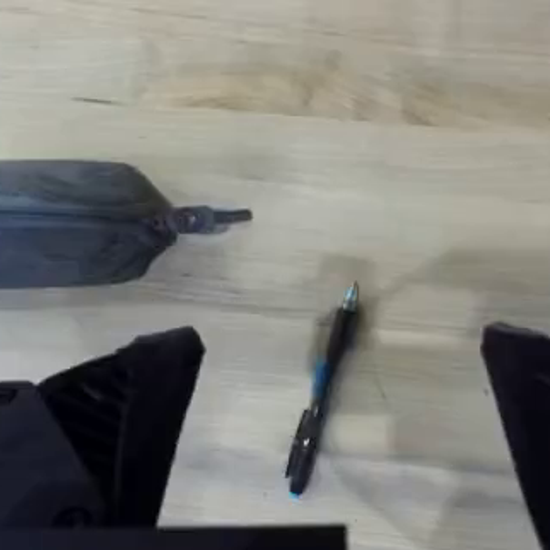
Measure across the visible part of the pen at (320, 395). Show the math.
Actual size ≈ 14.4 cm
Edge pixels: (290, 493), (356, 284)
Apparent size = √((356 - 290)² + (493 - 284)²) = 219 px
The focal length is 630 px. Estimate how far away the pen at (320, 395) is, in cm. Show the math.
Depth = focal length · actual size / apparent size = 630 · 14.4 / 219 = 41.4 cm
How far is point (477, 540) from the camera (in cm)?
40.9
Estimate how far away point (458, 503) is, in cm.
41.1
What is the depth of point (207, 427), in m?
0.427
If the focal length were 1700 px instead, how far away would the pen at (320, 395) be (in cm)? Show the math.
Depth = focal length · actual size / apparent size = 1700 · 14.4 / 219 = 111.8 cm
